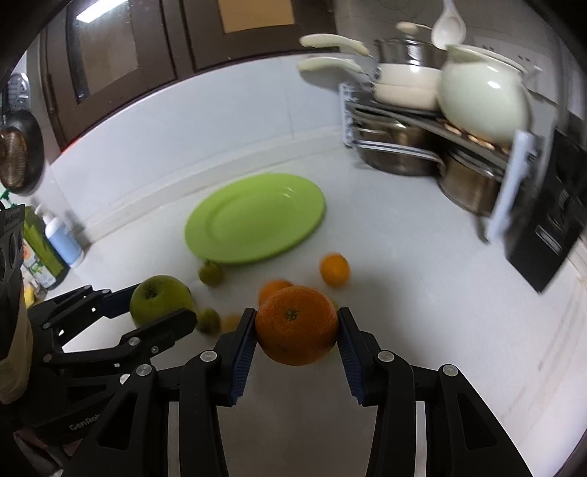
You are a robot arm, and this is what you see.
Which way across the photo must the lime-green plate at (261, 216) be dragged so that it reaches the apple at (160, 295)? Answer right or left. left
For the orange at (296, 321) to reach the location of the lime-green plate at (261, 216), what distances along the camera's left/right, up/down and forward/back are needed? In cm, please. 5.4 left, 8.6 up and 25.0 forward
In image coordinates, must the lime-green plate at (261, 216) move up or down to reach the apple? down
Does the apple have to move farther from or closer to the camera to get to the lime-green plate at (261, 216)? farther
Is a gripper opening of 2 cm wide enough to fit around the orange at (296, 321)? No
